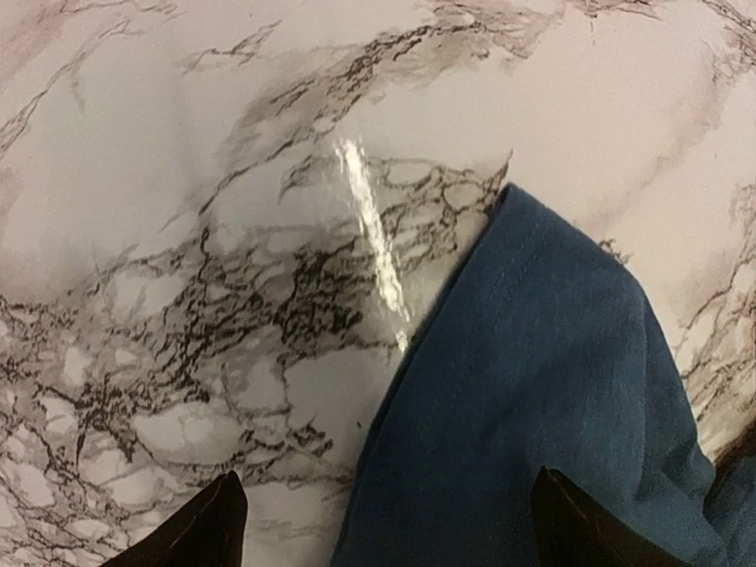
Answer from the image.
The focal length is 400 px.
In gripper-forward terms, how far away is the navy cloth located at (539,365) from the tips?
around 3.7 centimetres
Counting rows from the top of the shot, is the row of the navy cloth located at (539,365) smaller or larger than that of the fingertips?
smaller
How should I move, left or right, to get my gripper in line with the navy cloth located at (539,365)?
right
